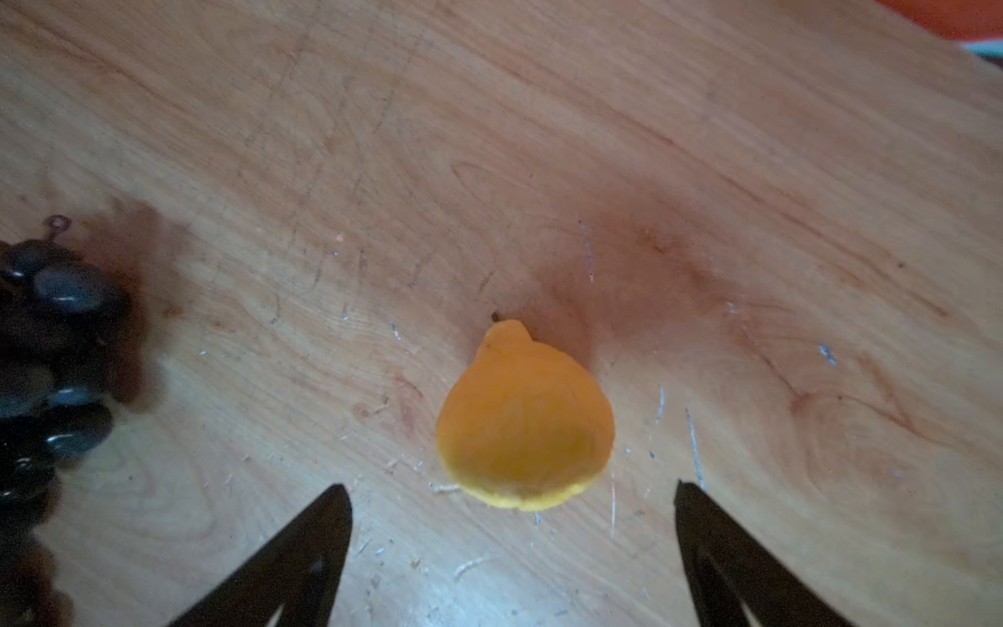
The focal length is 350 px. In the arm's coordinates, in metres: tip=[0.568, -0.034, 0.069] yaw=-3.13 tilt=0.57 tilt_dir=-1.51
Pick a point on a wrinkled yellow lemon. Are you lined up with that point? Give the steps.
Wrinkled yellow lemon: at (524, 429)
Where the gripper would land: (507, 501)
Offset right in the picture ≈ 0.005 m
Offset up in the picture ≈ 0.019 m
Picture right, in the arm's axes = (cos(yaw), sin(yaw)) = (cos(-3.13), sin(-3.13)) = (-1.000, -0.012)
Picture up, in the arm's axes = (-sin(yaw), cos(yaw)) = (0.012, -1.000)
Move = offset right × picture right + offset up × picture up = 0.005 × (-1.000, -0.012) + 0.019 × (0.012, -1.000) = (-0.005, -0.019) m
Target = tip + move = (0.568, -0.034) + (-0.005, -0.019) = (0.563, -0.053) m
Length of the move = √((-0.005)² + (-0.019)²) = 0.01965 m
Lined up (within 0.02 m)? 0.01965 < 0.02, so yes
